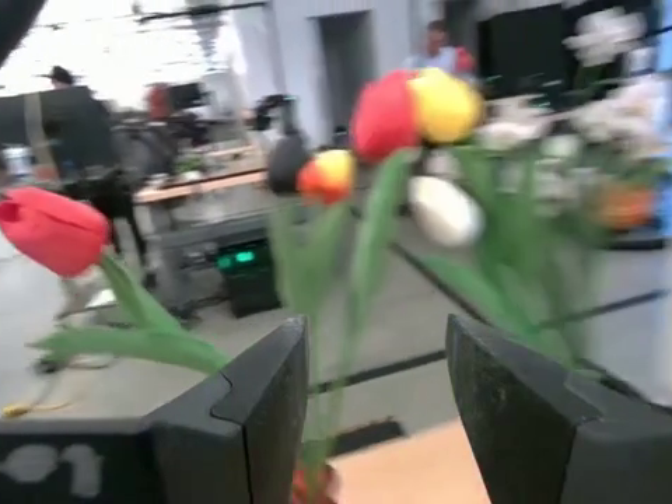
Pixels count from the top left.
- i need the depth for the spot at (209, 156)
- ~295 cm
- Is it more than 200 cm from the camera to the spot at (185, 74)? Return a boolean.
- true
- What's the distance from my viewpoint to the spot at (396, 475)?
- ~39 cm
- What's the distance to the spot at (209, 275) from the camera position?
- ~312 cm
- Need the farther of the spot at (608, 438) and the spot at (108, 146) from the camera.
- the spot at (108, 146)
